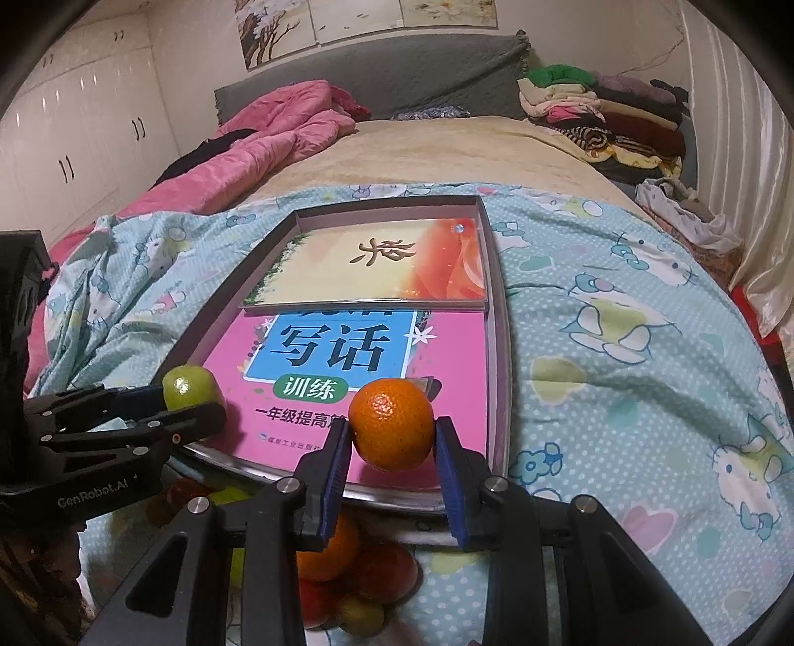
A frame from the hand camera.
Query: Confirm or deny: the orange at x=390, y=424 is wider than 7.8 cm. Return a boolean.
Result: False
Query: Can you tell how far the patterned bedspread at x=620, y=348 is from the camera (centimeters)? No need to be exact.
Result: 15 cm.
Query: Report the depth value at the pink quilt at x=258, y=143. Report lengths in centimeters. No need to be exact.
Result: 65 cm.
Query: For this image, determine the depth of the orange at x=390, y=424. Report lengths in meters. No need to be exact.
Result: 0.10 m.
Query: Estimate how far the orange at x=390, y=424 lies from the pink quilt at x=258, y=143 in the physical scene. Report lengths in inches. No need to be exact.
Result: 35 in.
